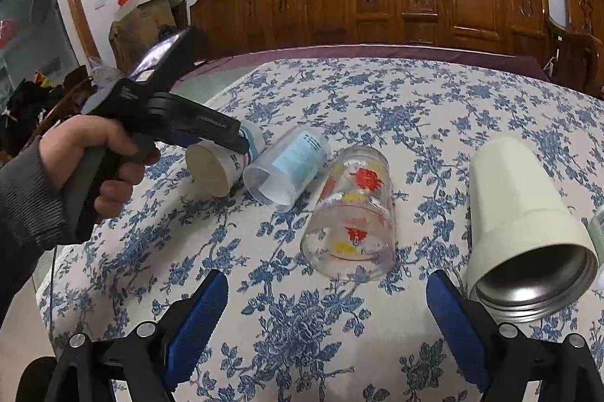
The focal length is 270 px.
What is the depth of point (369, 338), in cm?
17.2
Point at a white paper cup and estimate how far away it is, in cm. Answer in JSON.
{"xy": [216, 167], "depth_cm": 27.8}
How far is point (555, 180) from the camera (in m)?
0.23
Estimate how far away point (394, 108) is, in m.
0.39
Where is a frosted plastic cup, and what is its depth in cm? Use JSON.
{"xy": [283, 171], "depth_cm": 24.2}
